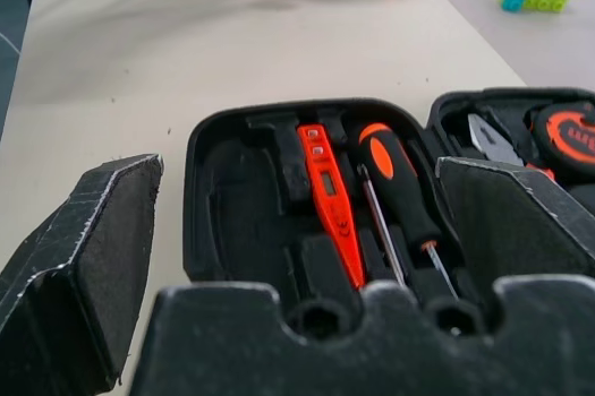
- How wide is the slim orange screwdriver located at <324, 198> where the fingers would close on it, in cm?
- Something like 1.8 cm.
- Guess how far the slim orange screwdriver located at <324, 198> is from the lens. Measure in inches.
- Maybe 9.4 in.
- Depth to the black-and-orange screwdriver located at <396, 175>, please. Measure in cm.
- Its depth is about 25.1 cm.
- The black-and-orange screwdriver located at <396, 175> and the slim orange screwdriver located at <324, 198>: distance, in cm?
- ~4.4 cm
